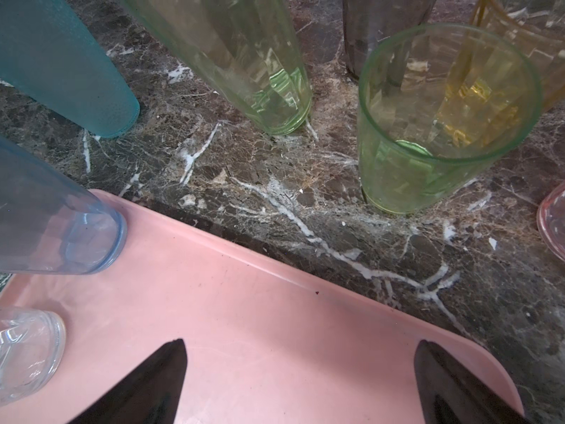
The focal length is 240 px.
Between the point at (x=240, y=252) and the point at (x=278, y=379), the one that comes first in depth is the point at (x=278, y=379).
Looking at the point at (x=21, y=15) and the point at (x=62, y=330), what sits nearer the lens is the point at (x=21, y=15).
The image puts the point at (x=101, y=140) at a depth of 0.281 m.
The z-distance from the camera to the point at (x=76, y=249) is 0.187 m.
The point at (x=518, y=157) has a depth from the camera of 0.184 m.
